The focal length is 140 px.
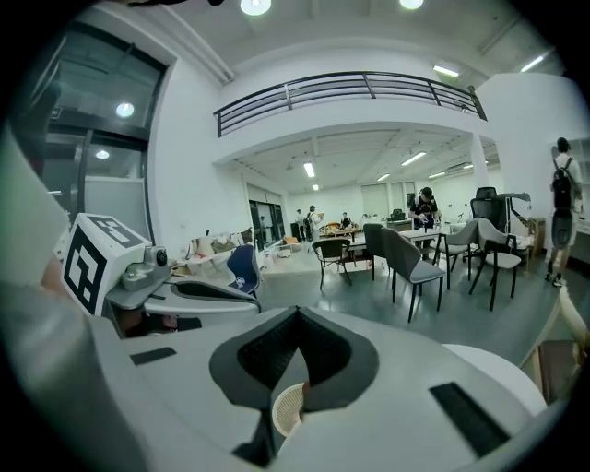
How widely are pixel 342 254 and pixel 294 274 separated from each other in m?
1.256

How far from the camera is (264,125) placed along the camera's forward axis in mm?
2082

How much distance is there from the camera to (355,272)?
7.363 feet

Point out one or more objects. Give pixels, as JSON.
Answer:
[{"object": "can", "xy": [287, 409]}]

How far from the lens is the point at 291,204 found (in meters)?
5.846

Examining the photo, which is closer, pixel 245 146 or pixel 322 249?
pixel 322 249

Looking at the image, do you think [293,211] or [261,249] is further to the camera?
[293,211]

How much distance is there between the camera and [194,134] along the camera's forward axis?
6.209ft

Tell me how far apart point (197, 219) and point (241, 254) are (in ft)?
4.416

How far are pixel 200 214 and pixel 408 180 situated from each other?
7.282 meters

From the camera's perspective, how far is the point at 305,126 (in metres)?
1.970

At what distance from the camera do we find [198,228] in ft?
6.898

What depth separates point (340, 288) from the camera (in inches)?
73.47

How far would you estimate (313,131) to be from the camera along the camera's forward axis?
203.2cm

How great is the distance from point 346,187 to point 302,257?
3385mm

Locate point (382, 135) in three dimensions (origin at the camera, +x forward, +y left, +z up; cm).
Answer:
(252.8, -199.5, 236.9)

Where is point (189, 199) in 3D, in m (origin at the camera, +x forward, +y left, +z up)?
(1.929, 1.771, 0.623)

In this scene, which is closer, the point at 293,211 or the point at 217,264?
the point at 217,264
